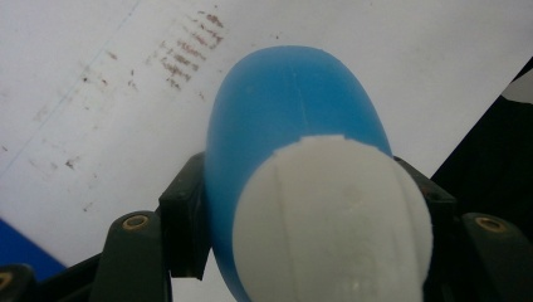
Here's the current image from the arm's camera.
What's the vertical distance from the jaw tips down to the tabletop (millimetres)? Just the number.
131
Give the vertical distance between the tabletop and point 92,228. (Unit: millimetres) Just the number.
0
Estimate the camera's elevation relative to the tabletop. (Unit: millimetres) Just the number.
244
